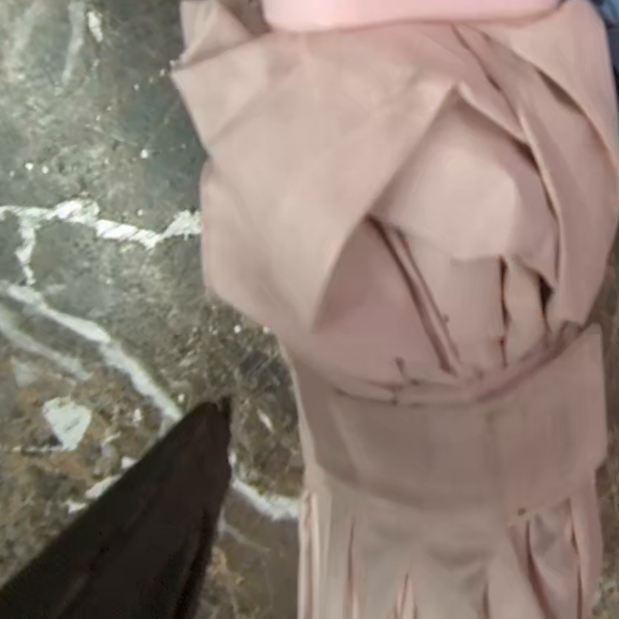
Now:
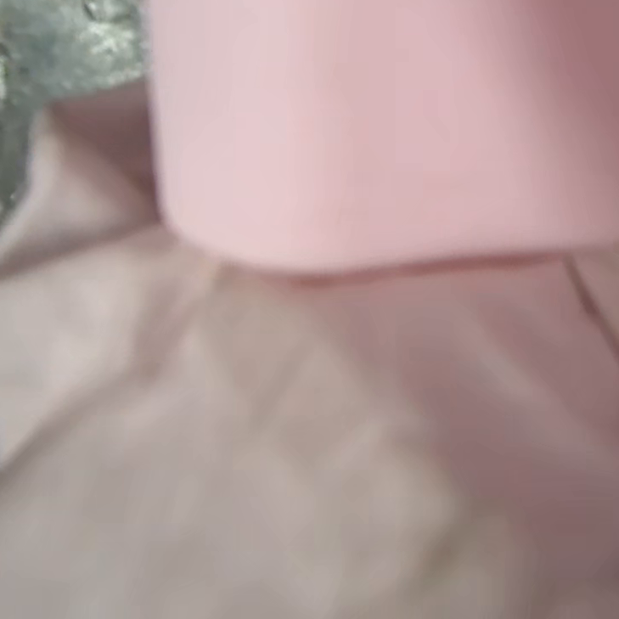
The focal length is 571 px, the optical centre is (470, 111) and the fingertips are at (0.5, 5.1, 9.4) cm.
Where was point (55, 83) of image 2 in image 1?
[133, 27]
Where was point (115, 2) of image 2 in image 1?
out of view
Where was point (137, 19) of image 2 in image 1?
out of view
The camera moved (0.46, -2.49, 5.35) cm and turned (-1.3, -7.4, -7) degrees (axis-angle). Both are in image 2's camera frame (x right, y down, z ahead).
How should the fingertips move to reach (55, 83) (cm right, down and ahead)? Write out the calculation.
Match in image 1: (133, 27)
Lens distortion: small
With the camera's turn undone = (133, 27) rotated by (1.3, 7.4, 7) degrees = (237, -14)
Shift in x = 237 − 55 = 182 px
Pixels from centre = 237 − 470 = -233 px
Depth = (focal length × move right − pixels from centre × move ahead) / shift = (571 × 0.46 − (-233) × 5.35) / 182 = (262.66 − (-1246.55)) / 182 = 1509.21 / 182 = 8.3 cm
Right of the camera = (x − centre x) × depth / focal length = (55 − 470) × 8.3 / 571 = -6.0 cm
Down from the camera = (y − centre y) × depth / focal length = (83 − 111) × 8.3 / 571 = -0.4 cm
From the fingertips = (right, down, depth) − fingertips = (-6.0, -0.4, 8.3) − (0.5, 5.1, 9.4) = (-6.5, -5.5, -1.1) cm
Between the fingers? no
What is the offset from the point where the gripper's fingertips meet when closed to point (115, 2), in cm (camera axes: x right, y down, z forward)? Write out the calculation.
Match in image 1: out of view, so can't triangulate
Depth ≈ 7.9 cm
Right of the camera = (x − centre x) × depth / focal length = (115 − 470) × 7.9 / 571 = -4.9 cm
Down from the camera = (y − centre y) × depth / focal length = (2 − 111) × 7.9 / 571 = -1.5 cm
From the fingertips = (right, down, depth) − fingertips = (-4.9, -1.5, 7.9) − (0.5, 5.1, 9.4) = (-5.4, -6.6, -1.5) cm
Between the fingers? no
